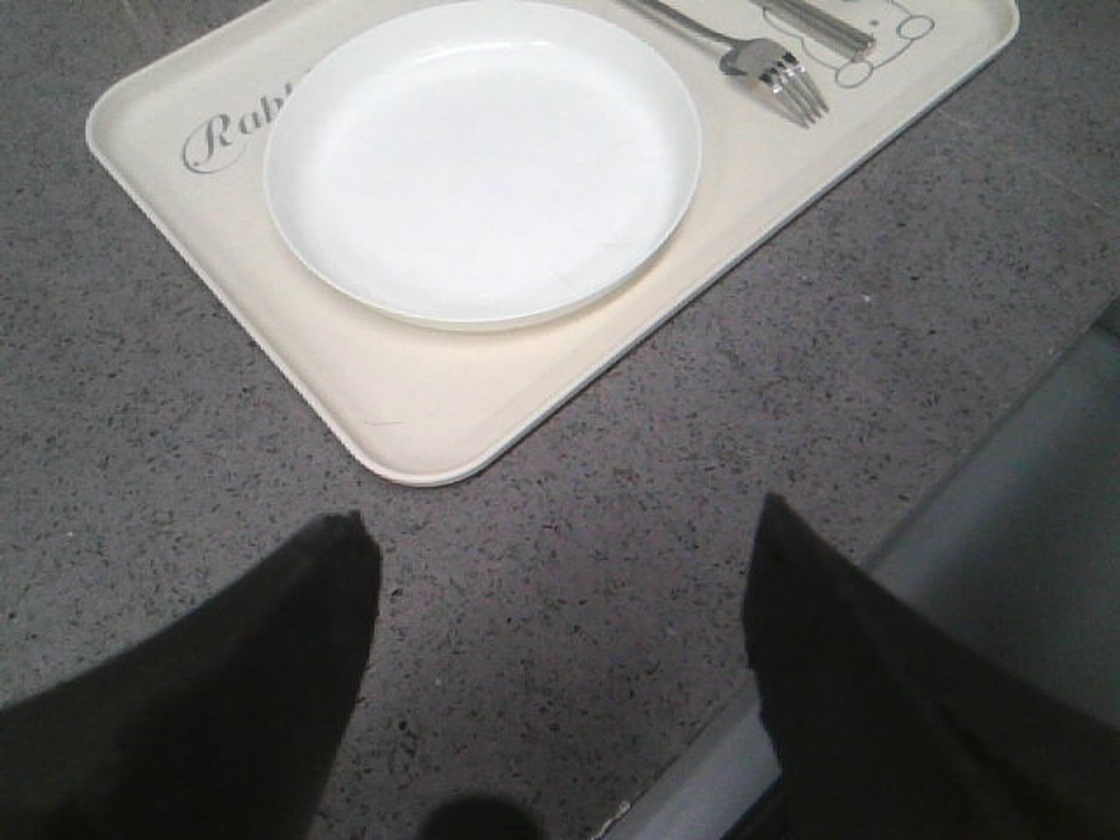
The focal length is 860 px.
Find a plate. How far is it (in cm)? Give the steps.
Position in the image: (483, 161)
Opposite edges: (265, 165), (699, 165)
Span in pixels = 699 − 265 = 434 px
Actual span ≈ 18.3 cm
Distance = focal length × actual span ÷ span in pixels = 860 × 18.3 ÷ 434 = 36.3 cm
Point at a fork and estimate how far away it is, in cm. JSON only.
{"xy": [760, 60], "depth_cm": 39.7}
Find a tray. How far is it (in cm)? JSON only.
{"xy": [426, 403], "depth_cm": 32.4}
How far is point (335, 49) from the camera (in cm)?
39.4
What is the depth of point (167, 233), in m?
0.36
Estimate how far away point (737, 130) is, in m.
0.39
